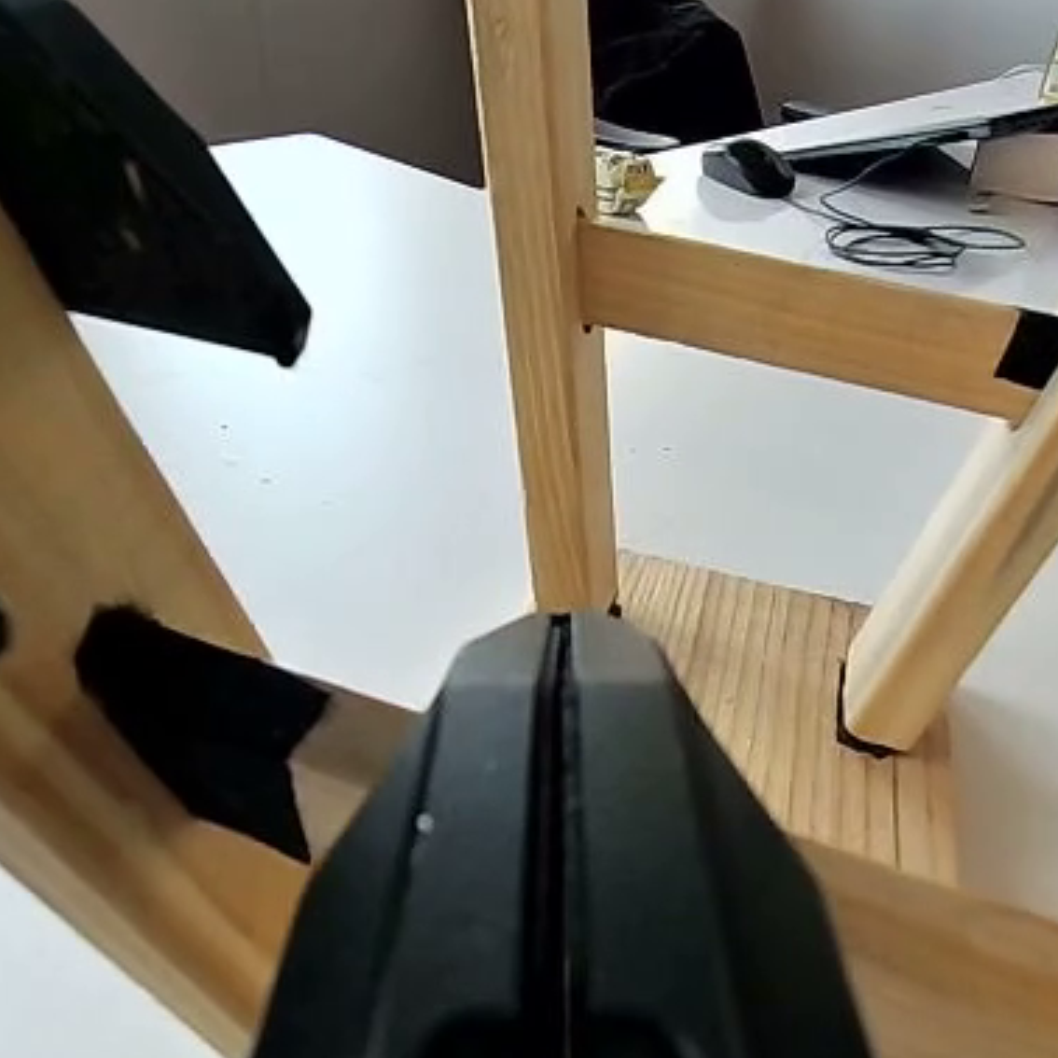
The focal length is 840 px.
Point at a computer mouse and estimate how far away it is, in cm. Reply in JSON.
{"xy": [740, 163], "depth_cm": 78.0}
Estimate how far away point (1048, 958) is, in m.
0.10
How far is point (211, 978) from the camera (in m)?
0.13
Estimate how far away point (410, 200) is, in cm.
70.2
